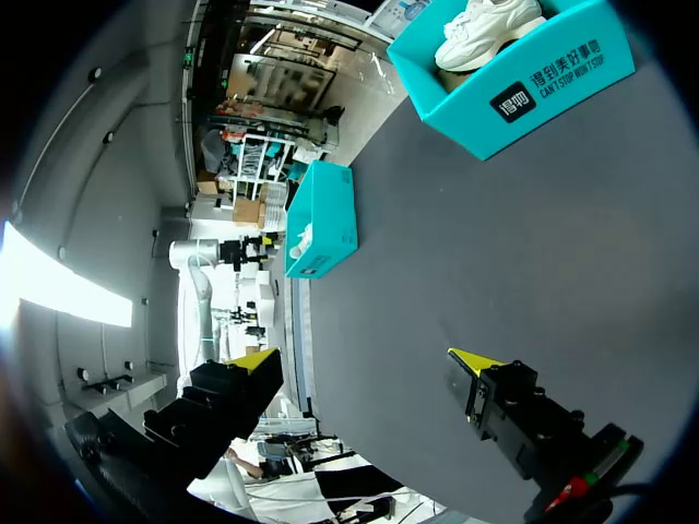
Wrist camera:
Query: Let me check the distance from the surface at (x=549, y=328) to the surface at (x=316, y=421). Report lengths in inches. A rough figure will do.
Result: About 91 inches.
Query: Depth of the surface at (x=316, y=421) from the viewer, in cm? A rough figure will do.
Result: About 187 centimetres.
